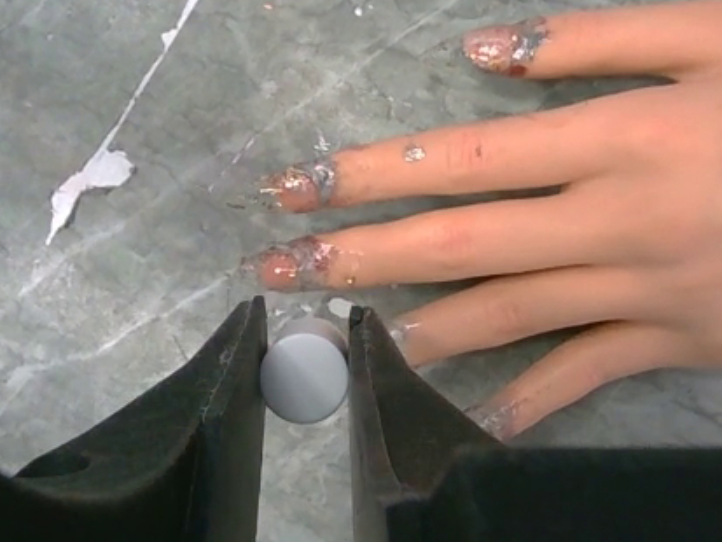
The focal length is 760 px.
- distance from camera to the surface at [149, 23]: 0.215 m
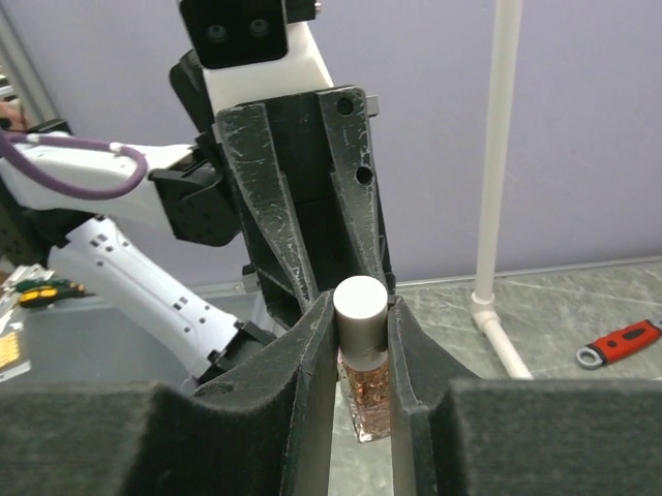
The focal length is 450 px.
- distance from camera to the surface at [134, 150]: 0.360 m
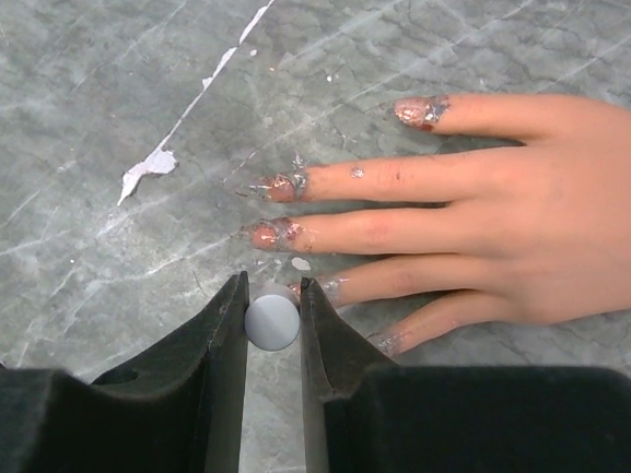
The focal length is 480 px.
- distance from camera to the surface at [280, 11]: 0.208 m
